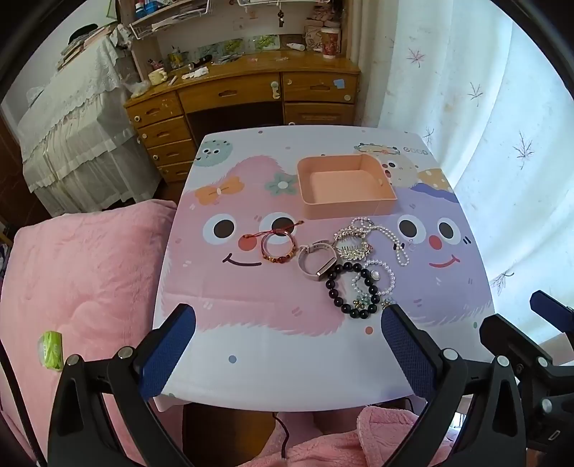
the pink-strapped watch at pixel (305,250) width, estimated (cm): 6.8
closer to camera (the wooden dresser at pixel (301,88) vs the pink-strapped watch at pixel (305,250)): pink-strapped watch
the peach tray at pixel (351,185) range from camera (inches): 17.5
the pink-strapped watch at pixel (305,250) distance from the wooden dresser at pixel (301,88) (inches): 32.4
